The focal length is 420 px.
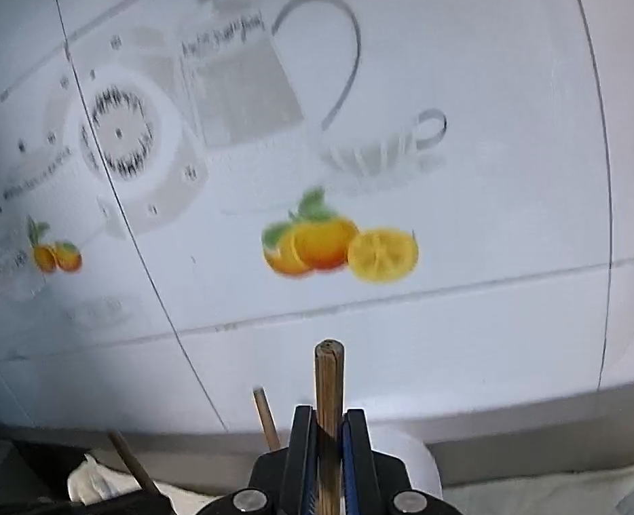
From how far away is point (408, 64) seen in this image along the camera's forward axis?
21.5cm

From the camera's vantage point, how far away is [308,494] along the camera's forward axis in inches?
3.07

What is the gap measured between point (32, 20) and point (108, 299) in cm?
25.0

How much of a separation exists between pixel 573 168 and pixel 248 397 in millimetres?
302

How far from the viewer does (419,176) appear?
0.240 m

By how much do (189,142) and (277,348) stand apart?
0.163m

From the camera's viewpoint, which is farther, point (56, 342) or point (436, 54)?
point (56, 342)

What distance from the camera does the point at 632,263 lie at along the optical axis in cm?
22.6

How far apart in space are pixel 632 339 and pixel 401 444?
209mm

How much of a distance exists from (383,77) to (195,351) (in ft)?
0.819

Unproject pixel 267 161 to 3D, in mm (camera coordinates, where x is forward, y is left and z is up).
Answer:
(253, 30, 60)

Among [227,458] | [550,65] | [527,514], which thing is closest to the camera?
[550,65]

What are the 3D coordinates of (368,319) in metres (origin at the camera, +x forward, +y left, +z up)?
(0.284, -0.035, -0.043)

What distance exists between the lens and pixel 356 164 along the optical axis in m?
0.244

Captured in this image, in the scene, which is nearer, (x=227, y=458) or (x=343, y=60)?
(x=343, y=60)

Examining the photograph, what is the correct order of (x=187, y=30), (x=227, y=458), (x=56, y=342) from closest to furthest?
1. (x=187, y=30)
2. (x=227, y=458)
3. (x=56, y=342)

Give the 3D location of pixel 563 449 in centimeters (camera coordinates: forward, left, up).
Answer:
(26.3, -19.7, -14.7)

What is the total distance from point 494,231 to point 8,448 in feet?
1.751

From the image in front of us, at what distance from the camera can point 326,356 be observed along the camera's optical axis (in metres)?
0.109

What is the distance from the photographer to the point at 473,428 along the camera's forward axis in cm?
28.0

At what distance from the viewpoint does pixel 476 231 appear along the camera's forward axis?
0.804 ft

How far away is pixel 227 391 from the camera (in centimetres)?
33.7

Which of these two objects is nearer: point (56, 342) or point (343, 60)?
point (343, 60)
